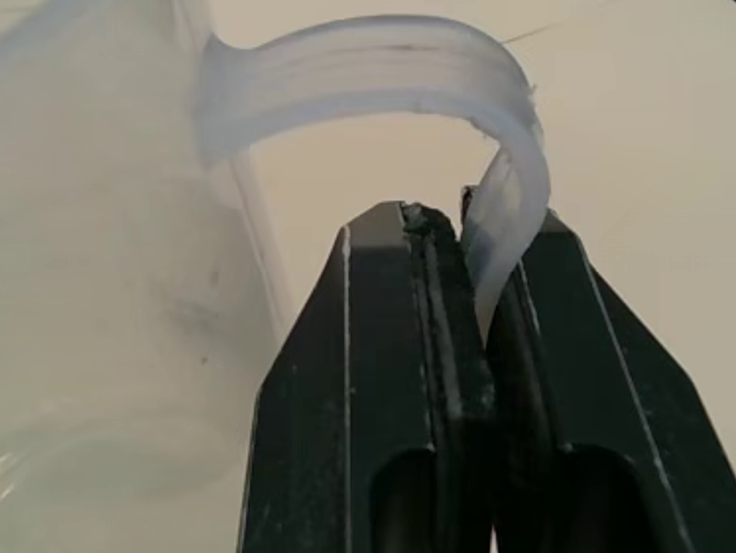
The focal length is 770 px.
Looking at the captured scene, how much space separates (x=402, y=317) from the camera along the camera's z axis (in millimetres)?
65

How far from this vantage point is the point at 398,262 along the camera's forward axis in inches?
2.77

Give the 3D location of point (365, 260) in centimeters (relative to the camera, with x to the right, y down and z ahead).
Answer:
(0.0, -0.1, 7.0)

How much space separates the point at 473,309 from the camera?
0.221 feet

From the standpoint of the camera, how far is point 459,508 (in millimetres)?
63

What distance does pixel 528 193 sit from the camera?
6.8 cm

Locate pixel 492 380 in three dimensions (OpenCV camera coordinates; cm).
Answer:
(1.0, 0.8, 6.3)

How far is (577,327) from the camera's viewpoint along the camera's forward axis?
0.06 meters

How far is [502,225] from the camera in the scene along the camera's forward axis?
6.9cm

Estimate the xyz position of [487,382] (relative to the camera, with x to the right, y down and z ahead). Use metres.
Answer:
(0.009, 0.008, 0.062)

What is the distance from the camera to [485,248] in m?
0.07

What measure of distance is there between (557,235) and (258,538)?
3.8 cm

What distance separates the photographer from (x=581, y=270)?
69 millimetres

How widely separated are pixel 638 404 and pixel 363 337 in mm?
22
